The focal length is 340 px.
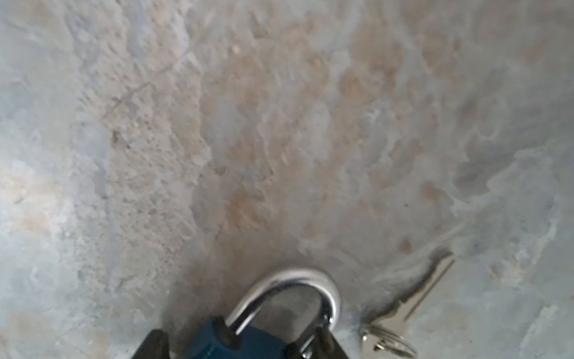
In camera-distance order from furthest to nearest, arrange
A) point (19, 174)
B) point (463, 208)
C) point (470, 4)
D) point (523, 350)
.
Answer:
point (523, 350) > point (463, 208) > point (470, 4) > point (19, 174)

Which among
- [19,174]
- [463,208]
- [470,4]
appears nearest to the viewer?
[19,174]

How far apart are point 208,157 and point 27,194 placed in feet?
0.14

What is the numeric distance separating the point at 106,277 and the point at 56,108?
43mm

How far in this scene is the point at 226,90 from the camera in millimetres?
75

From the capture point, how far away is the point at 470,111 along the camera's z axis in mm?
101

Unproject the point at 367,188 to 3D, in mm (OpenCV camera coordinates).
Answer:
(21, 2, 100)

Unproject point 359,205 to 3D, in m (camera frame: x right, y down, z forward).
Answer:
(0.019, 0.007, 0.101)

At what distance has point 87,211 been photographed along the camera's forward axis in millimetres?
75

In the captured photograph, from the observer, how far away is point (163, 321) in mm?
95

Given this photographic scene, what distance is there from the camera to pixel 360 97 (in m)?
0.09

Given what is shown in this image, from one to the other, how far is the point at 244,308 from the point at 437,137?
0.07m

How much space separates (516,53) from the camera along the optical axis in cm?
9.8

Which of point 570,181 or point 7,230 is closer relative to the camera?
point 7,230

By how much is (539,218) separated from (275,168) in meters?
0.10

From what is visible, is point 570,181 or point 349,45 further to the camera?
point 570,181

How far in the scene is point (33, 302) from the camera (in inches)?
3.13

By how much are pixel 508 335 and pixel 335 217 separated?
99mm

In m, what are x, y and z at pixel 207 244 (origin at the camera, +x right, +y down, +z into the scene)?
(-0.022, 0.016, 0.090)

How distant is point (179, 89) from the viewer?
7.2 centimetres

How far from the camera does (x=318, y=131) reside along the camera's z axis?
8.8cm

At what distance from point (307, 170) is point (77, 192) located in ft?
0.19

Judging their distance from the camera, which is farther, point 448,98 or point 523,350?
point 523,350
